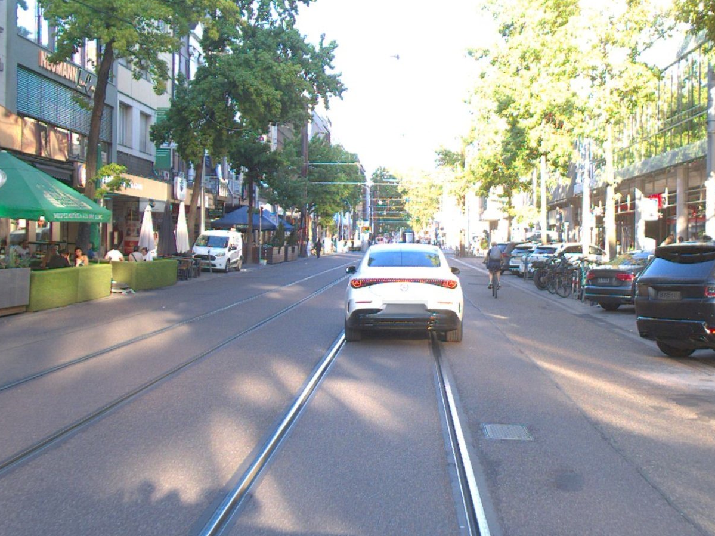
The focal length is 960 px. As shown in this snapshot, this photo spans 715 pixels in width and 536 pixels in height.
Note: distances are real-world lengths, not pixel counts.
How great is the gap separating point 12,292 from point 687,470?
1663cm

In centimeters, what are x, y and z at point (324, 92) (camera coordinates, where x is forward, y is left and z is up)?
(4267, 145, 744)

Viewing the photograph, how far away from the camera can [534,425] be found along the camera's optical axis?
831 centimetres

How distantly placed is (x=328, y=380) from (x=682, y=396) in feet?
12.6

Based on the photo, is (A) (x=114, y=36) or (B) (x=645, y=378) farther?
(A) (x=114, y=36)

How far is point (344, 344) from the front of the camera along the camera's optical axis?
1470cm

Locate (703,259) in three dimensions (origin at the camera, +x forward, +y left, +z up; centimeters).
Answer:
(1308, -480, 11)

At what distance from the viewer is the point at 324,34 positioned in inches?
1673

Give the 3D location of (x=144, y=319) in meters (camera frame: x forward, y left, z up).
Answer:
(19.11, 4.13, -0.96)

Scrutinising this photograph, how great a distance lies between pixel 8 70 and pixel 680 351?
25652 millimetres

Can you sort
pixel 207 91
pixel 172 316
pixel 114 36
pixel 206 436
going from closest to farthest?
1. pixel 206 436
2. pixel 172 316
3. pixel 114 36
4. pixel 207 91

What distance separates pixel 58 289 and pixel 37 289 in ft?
4.22

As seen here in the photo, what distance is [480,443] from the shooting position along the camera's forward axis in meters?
7.45

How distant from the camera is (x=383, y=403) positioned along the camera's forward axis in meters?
9.21

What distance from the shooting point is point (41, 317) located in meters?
20.4

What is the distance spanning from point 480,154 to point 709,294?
43100 mm

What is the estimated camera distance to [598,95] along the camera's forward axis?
25.7m

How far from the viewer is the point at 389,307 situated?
45.5 feet

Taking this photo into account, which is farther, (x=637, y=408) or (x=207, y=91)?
(x=207, y=91)

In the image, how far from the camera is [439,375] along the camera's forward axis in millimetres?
11271

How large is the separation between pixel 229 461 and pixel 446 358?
674 centimetres

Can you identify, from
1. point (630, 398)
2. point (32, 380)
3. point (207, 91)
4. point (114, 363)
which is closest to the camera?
point (630, 398)

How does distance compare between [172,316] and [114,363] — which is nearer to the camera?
[114,363]
